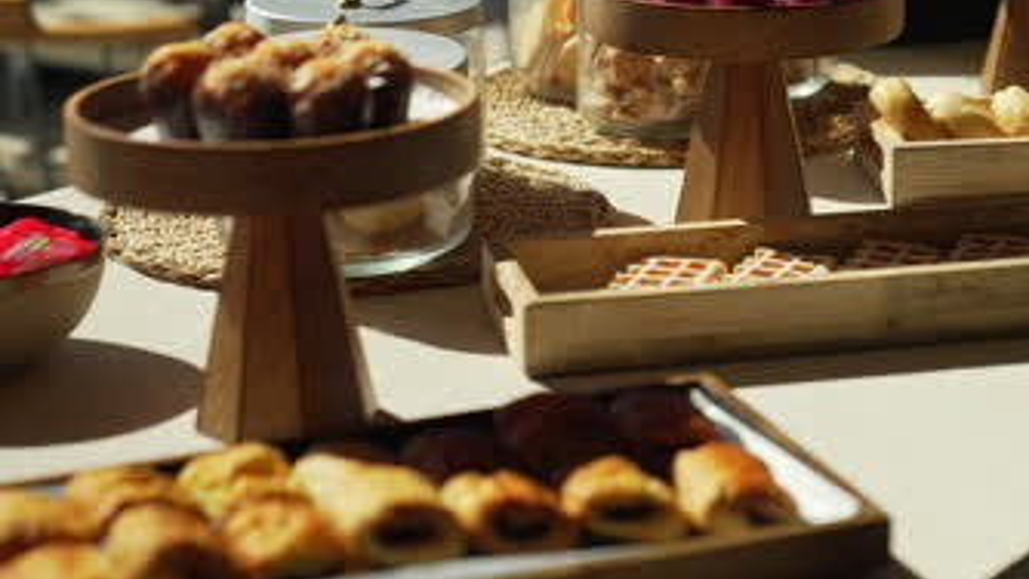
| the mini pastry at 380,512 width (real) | 0.05 m |
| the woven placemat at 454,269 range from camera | 2.15 m |
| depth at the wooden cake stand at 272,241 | 1.84 m |
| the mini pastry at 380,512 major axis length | 0.10 m |
